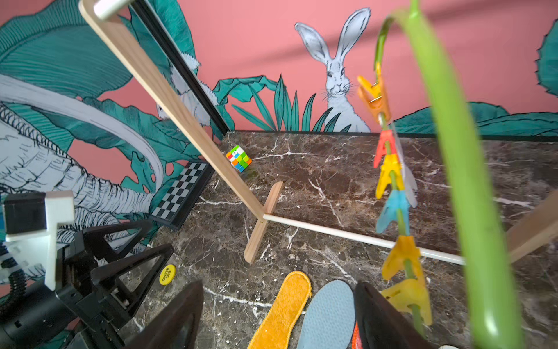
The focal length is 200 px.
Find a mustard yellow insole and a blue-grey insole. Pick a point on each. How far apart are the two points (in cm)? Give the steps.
Mustard yellow insole: pixel (272, 336), depth ~ 36.8 cm
Blue-grey insole: pixel (328, 324), depth ~ 35.2 cm
Difference in the image plane ~ 10.7 cm
Depth difference = 36.8 - 35.2 = 1.6 cm
Distance = sqrt(difference in the image plane**2 + depth difference**2) = sqrt(10.7**2 + 1.6**2) = 10.8 cm
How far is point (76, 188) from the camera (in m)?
0.526
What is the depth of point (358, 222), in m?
0.439
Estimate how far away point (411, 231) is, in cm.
39.0
